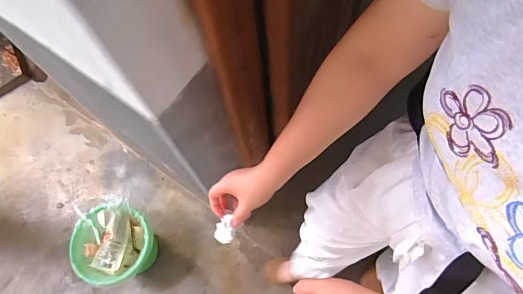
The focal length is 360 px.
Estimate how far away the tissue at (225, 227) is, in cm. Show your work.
Edges: (229, 211), (222, 243)
True size ≈ 5.5 cm
Size in the image = √((229 − 222)² + (243 − 211)²) = 33 px
Distance from the camera = focal length × true size ÷ size in the image = 360 × 5.5 ÷ 33 = 60.0 cm
